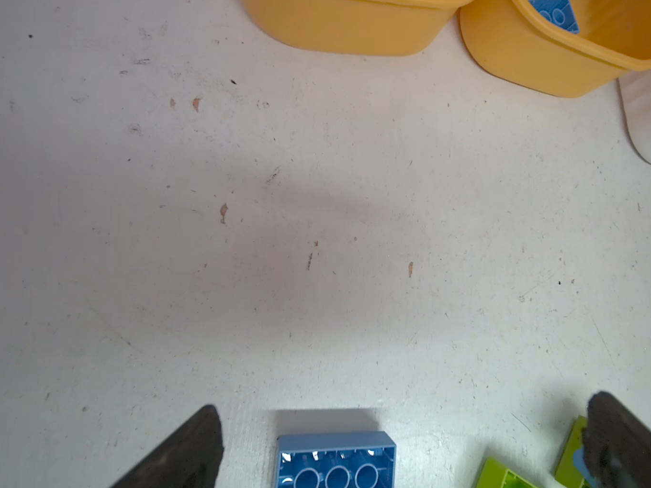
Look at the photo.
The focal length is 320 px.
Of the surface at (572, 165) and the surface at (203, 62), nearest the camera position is the surface at (203, 62).
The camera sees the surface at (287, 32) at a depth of twenty centimetres.
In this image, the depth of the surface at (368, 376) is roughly twenty centimetres.
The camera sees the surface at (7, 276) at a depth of eighteen centimetres.
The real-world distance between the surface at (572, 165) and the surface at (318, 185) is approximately twenty-three centimetres.
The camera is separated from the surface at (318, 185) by twenty-one centimetres.
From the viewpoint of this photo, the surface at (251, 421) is nineteen centimetres away.
